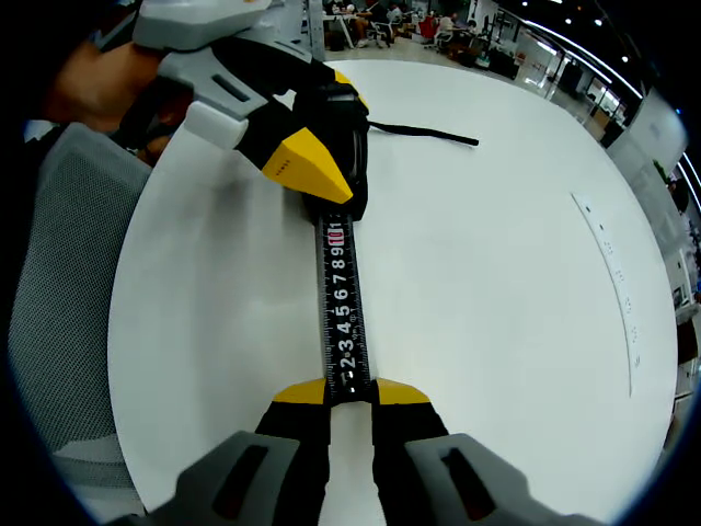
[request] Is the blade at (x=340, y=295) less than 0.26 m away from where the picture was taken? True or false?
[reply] True.
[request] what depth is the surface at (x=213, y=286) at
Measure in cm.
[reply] 14.6 cm from the camera.
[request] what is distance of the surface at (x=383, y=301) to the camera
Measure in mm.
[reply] Close to 143 mm.
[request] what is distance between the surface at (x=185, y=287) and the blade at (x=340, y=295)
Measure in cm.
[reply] That's roughly 12.5 cm.
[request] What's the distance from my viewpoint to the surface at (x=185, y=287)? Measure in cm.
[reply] Roughly 14.6 cm.
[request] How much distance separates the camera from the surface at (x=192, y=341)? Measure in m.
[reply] Maybe 0.130 m.
